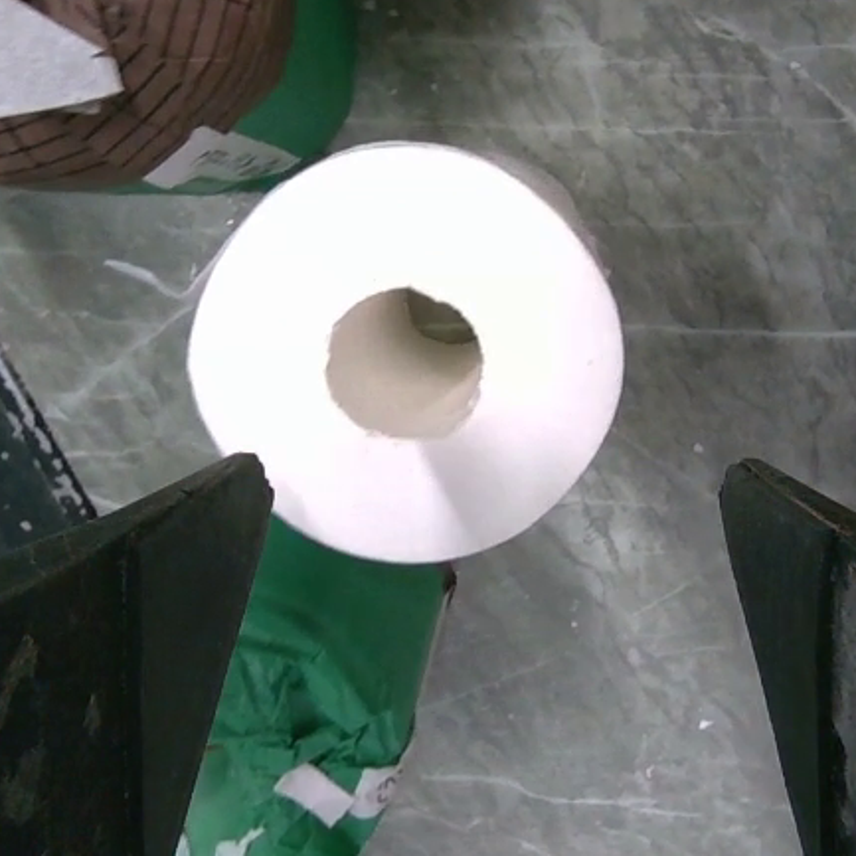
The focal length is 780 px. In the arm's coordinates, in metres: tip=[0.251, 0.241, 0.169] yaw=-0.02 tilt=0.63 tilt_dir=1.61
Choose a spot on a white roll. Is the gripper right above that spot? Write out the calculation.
White roll: at (410, 445)
Where the gripper would land: (518, 396)
Error right in the picture ~ -0.028 m
Error up in the picture ~ -0.014 m
Picture right, in the arm's axes = (cos(yaw), sin(yaw)) = (cos(-0.02), sin(-0.02)) = (1.000, -0.020)
Picture up, in the arm's axes = (-sin(yaw), cos(yaw)) = (0.020, 1.000)
Move = error right * picture right + error up * picture up = -0.028 * (1.000, -0.020) + (-0.014) * (0.020, 1.000) = (-0.028, -0.013) m
Target = tip + move = (0.251, 0.241) + (-0.028, -0.013) = (0.223, 0.228) m
Length of the move = sqrt((-0.028)**2 + (-0.013)**2) = 0.031 m
Lined up (within 0.02 m)? 0.031 >= 0.02, so no
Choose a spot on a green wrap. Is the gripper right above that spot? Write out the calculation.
Green wrap: at (321, 688)
Where the gripper would land: (518, 396)
Error right in the picture ~ -0.052 m
Error up in the picture ~ -0.081 m
Picture right, in the arm's axes = (cos(yaw), sin(yaw)) = (cos(-0.02), sin(-0.02)) = (1.000, -0.020)
Picture up, in the arm's axes = (-sin(yaw), cos(yaw)) = (0.020, 1.000)
Move = error right * picture right + error up * picture up = -0.052 * (1.000, -0.020) + (-0.081) * (0.020, 1.000) = (-0.054, -0.080) m
Target = tip + move = (0.251, 0.241) + (-0.054, -0.080) = (0.197, 0.161) m
Length of the move = sqrt((-0.054)**2 + (-0.080)**2) = 0.097 m
Lined up (within 0.02 m)? 0.097 >= 0.02, so no
